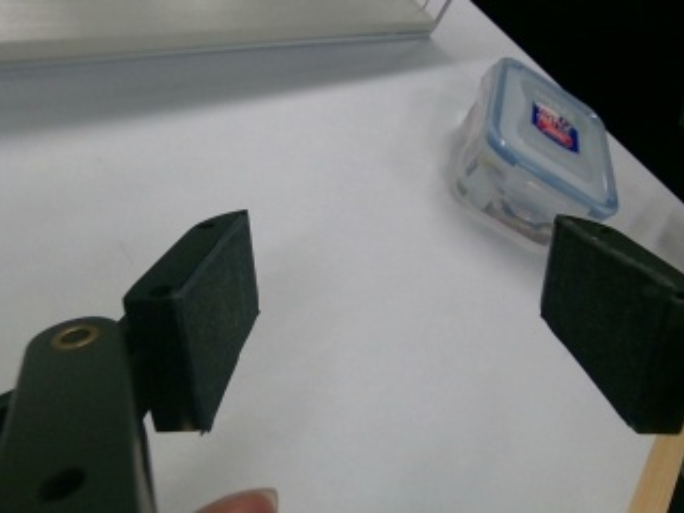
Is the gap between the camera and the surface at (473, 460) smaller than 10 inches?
Yes
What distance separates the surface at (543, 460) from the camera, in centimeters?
About 20.4 centimeters
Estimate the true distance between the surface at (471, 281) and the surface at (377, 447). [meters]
About 0.113 meters
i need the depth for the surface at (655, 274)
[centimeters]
About 7.4 centimeters
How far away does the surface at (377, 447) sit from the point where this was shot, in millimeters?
About 177 millimeters
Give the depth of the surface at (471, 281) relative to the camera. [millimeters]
About 253 millimeters
